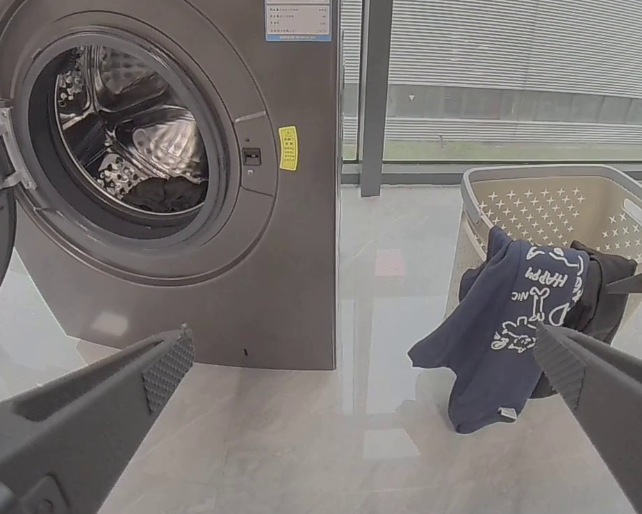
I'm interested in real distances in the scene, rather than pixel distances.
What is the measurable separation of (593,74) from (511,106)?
1.192 feet

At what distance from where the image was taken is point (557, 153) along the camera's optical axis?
1214 millimetres

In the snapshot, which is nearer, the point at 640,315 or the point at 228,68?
the point at 228,68

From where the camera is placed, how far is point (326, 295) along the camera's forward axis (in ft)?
1.83

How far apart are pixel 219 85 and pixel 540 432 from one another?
0.76 metres

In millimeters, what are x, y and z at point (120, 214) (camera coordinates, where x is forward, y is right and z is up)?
(559, -329, 55)

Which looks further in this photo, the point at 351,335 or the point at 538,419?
the point at 351,335

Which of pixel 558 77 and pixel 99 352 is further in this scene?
pixel 558 77

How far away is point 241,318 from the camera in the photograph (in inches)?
23.80

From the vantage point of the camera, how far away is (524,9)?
85.4cm

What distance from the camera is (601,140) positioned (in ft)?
3.83

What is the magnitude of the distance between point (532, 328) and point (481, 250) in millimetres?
143

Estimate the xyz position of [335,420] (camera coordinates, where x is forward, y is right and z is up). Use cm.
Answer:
(64.9, 2.1, -29.4)

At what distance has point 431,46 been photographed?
0.97 m

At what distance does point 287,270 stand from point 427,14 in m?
0.91

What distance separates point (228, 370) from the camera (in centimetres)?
72.9

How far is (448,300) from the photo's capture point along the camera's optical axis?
76.7cm

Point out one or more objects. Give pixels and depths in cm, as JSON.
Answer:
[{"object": "drum", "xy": [120, 140], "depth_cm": 73.0}]
